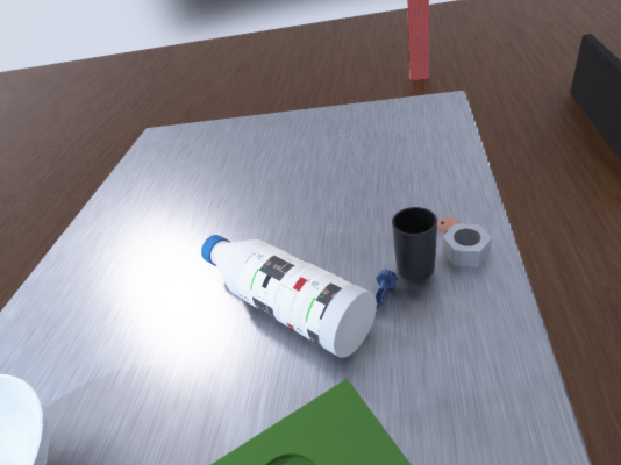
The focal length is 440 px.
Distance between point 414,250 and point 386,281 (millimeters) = 40
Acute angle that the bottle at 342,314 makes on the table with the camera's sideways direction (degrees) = 40
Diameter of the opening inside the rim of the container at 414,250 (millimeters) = 36
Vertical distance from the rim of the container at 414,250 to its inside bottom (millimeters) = 53
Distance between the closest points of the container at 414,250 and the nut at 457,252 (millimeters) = 14
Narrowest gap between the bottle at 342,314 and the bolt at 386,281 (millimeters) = 11
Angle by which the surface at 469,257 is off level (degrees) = 89
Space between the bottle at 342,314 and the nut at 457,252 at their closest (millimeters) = 97
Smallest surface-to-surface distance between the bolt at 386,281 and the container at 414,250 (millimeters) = 9
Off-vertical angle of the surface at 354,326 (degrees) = 0
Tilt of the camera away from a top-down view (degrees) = 51
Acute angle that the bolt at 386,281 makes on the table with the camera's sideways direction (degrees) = 67
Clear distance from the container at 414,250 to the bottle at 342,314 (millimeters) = 54
